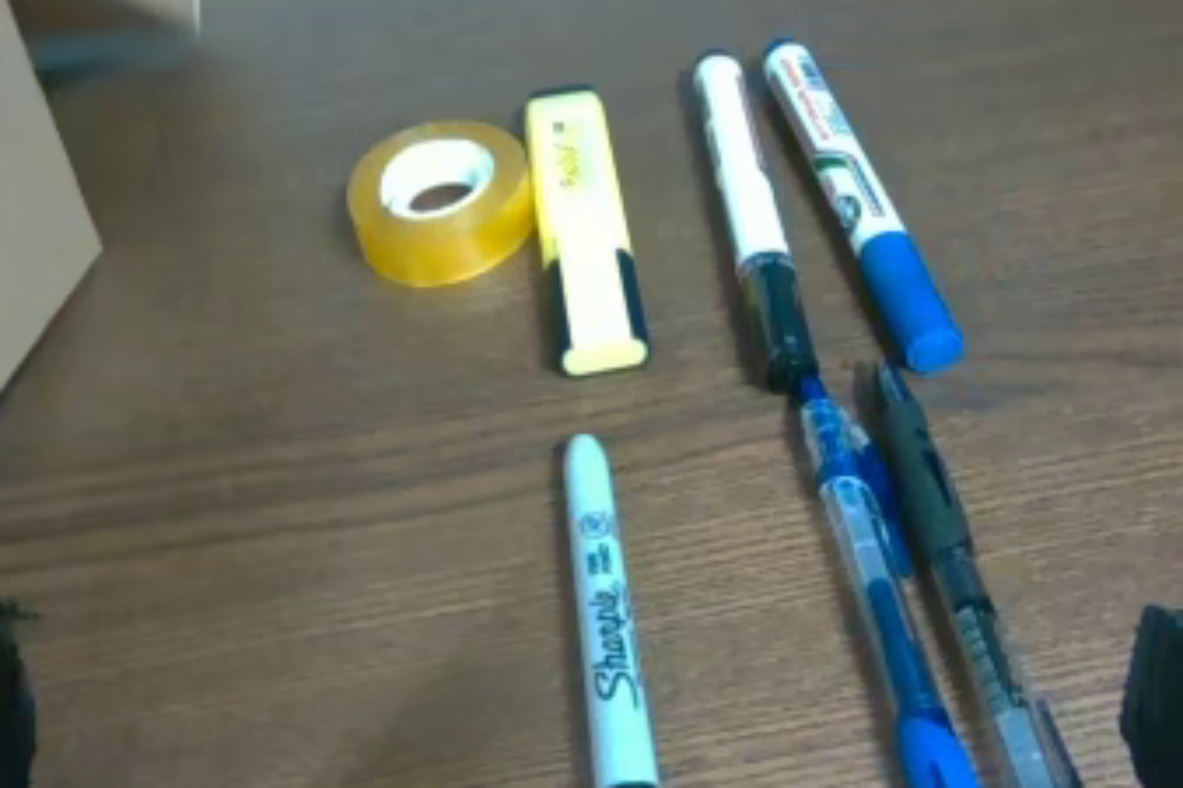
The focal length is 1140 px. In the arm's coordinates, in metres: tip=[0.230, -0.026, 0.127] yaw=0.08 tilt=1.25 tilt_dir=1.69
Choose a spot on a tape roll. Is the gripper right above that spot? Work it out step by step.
Tape roll: pixel (442, 197)
Where the gripper would land: below the image
Gap right in the image ≈ -0.061 m
Gap up in the image ≈ 0.219 m
Image right, in the arm's axes = (cos(yaw), sin(yaw)) = (cos(0.08), sin(0.08)) = (0.997, 0.080)
Image up, in the arm's axes = (-sin(yaw), cos(yaw)) = (-0.080, 0.997)
Move = gap right × image right + gap up × image up = -0.061 × (0.997, 0.080) + 0.219 × (-0.080, 0.997) = (-0.078, 0.213) m
New position = tip + move = (0.230, -0.026) + (-0.078, 0.213) = (0.152, 0.187) m
Distance to move = √((-0.078)² + 0.213²) = 0.227 m
Lined up (within 0.02 m)? 0.227 ≥ 0.02, so no
